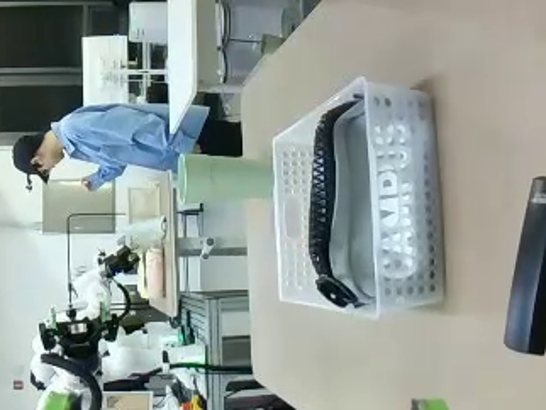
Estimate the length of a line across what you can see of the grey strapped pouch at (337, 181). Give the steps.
Actual size ≈ 17.9 cm
Edges: (332, 109), (346, 307)
Size in the image = sqrt((346 - 332)^2 + (307 - 109)^2) = 198 px
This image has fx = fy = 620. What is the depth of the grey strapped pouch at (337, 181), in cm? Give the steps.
Depth = focal length * actual size / size in the image = 620 * 17.9 / 198 = 56.1 cm
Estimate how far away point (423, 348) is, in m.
0.612
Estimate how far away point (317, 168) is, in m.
0.550
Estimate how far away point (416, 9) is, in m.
0.568
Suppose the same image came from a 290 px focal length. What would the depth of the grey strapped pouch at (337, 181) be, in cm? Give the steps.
Depth = focal length * actual size / size in the image = 290 * 17.9 / 198 = 26.2 cm
